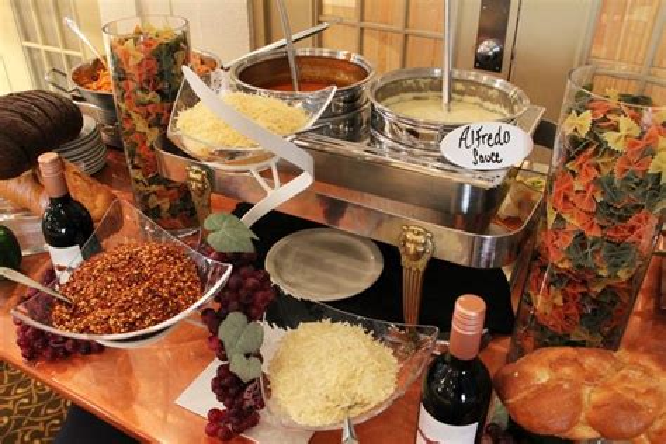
How much distance separates the camera from the bunch of grapes at (225, 382)?
=> 120 centimetres or so.
For this image, determine the depth of the bowl of shredded cheese at (336, 364).
=> Somewhere near 119 centimetres.
How far does the camera sit from the metal bowl at (432, 85)?
=> About 147 centimetres from the camera.
Not the pixel distance, the real one: how far is the silver chafing dish stand at (382, 201) from the glass container of pasta at (151, 108)?
=> ~43 centimetres
